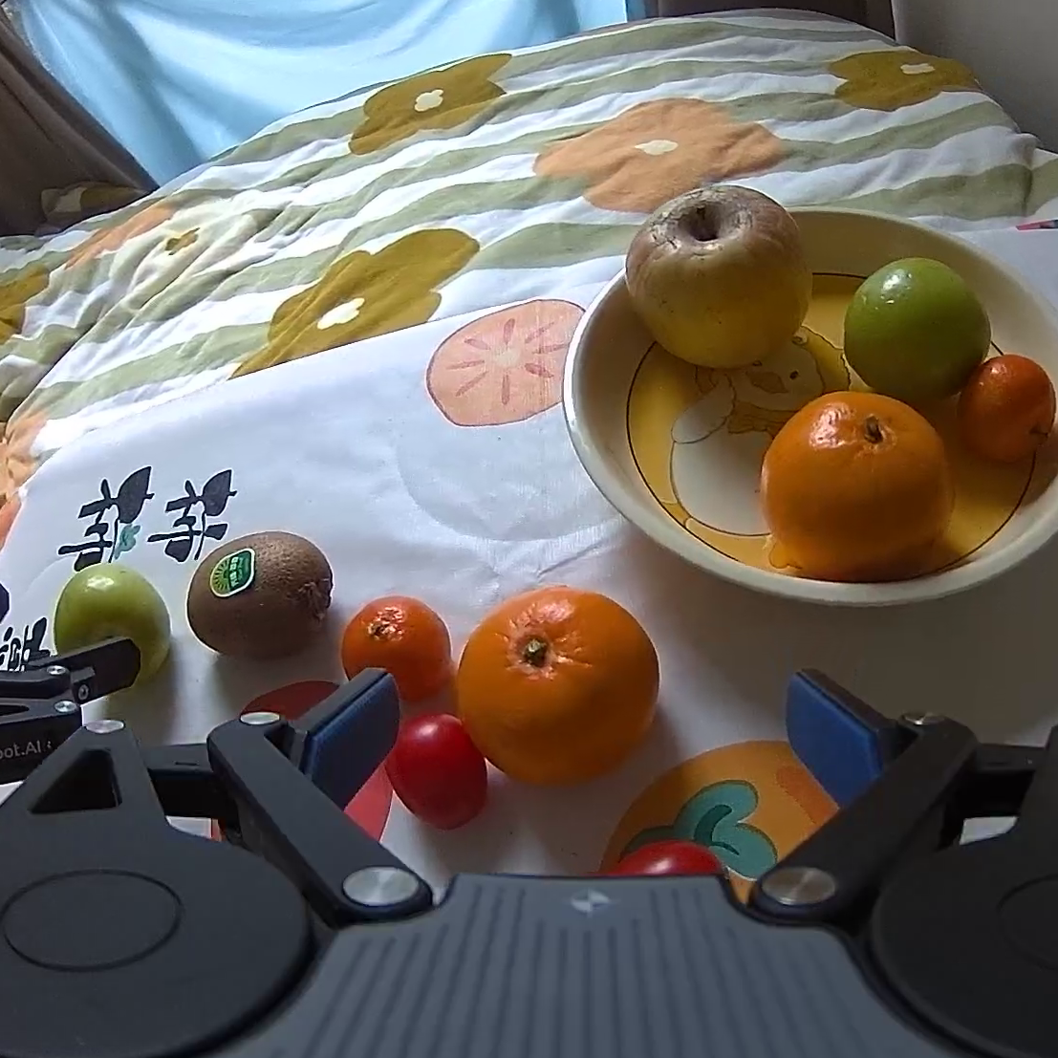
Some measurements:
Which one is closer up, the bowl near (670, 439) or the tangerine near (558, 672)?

the tangerine

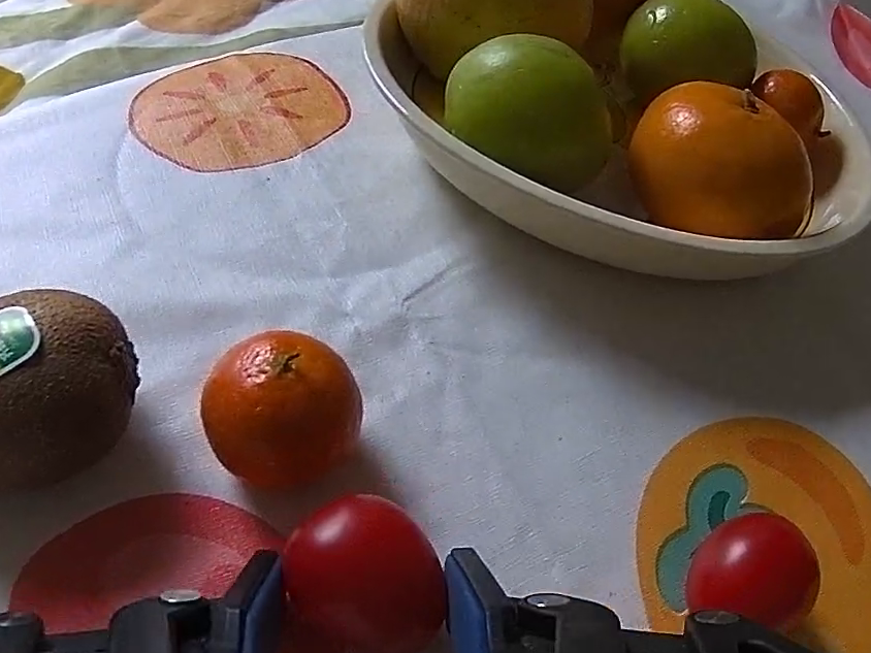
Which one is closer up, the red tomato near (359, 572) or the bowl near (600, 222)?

the red tomato

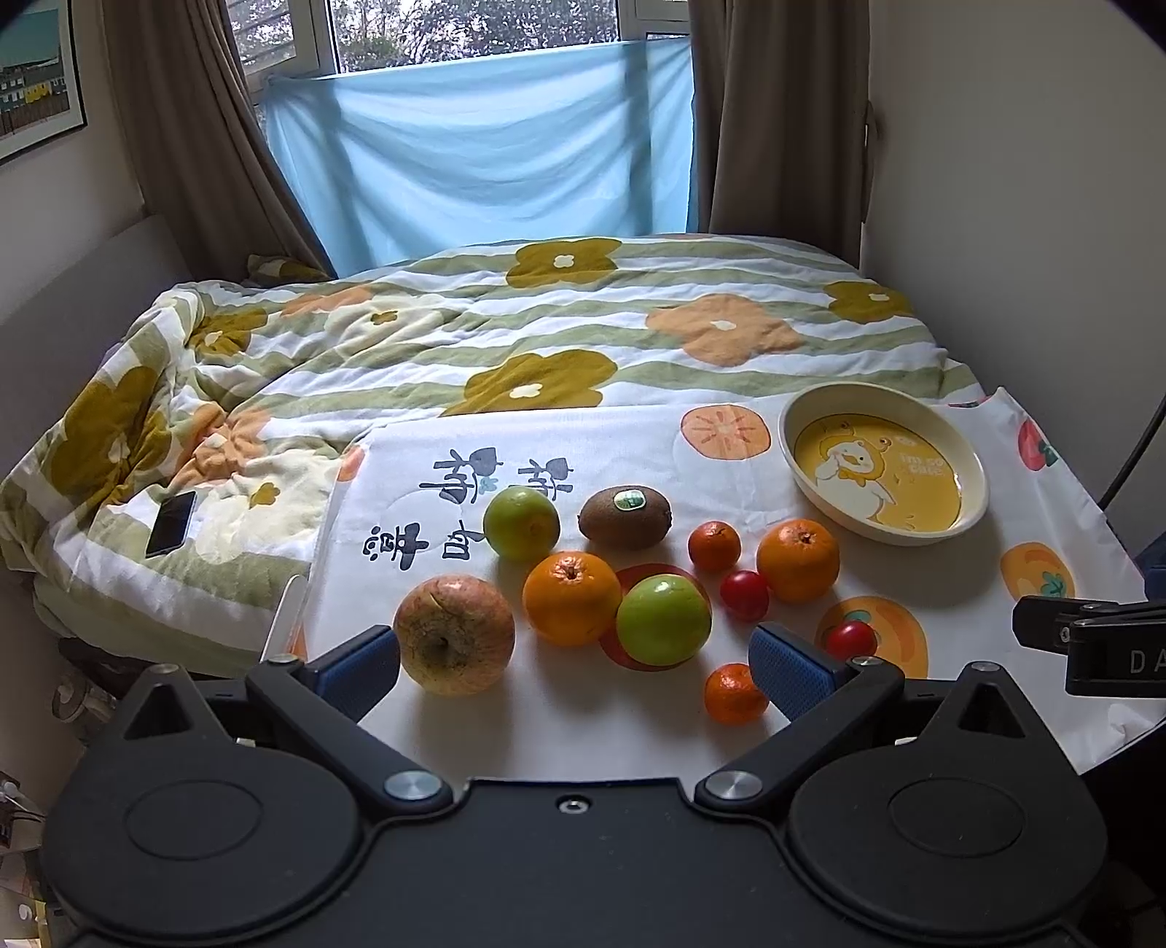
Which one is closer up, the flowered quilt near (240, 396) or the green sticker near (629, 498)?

the green sticker

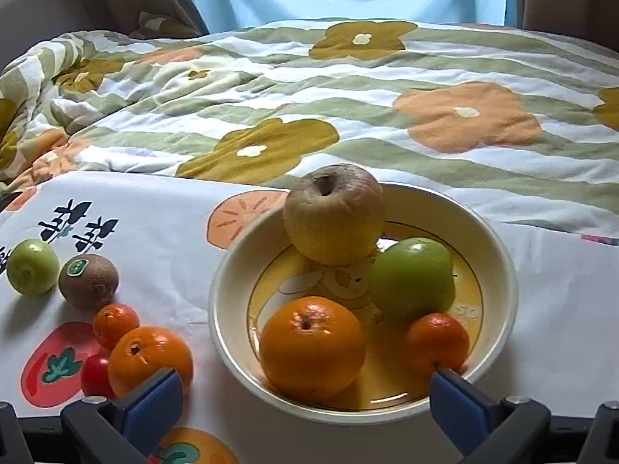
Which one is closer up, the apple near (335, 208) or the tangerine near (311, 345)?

the tangerine

